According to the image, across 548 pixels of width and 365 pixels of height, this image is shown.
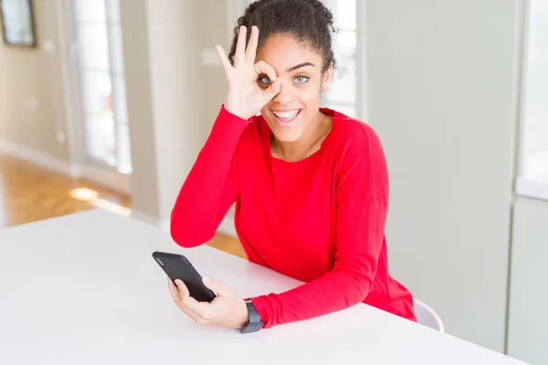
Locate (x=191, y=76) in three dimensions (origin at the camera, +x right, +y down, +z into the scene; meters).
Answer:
(-0.51, -0.66, 4.11)

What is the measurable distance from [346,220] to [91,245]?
71 cm

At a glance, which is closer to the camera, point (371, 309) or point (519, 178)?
point (371, 309)

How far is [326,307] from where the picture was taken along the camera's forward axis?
4.24 feet

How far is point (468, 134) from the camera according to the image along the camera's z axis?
2484 mm

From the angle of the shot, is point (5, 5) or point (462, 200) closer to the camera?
point (462, 200)

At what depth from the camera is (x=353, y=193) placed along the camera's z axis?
1.43 m

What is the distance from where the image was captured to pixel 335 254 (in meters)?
1.47

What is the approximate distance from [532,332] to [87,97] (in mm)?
4009

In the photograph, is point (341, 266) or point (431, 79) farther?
point (431, 79)

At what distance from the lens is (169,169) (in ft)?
13.6

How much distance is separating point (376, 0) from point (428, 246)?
1025mm

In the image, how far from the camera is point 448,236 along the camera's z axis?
2617 mm

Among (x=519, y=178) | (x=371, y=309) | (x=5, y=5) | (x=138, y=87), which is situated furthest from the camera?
(x=5, y=5)

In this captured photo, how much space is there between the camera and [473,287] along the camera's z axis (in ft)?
8.40

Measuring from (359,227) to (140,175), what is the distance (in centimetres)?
309

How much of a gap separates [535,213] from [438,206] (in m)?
0.40

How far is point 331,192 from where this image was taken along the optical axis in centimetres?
148

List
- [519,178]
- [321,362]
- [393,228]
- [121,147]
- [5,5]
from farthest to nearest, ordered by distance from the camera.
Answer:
[5,5] > [121,147] > [393,228] > [519,178] > [321,362]

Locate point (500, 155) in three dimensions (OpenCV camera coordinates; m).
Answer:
(0.82, -0.10, 2.39)

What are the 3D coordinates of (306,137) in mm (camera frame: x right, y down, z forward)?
(78, -109, 1598)

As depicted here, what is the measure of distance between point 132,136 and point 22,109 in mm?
2365

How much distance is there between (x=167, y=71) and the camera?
4.04 metres
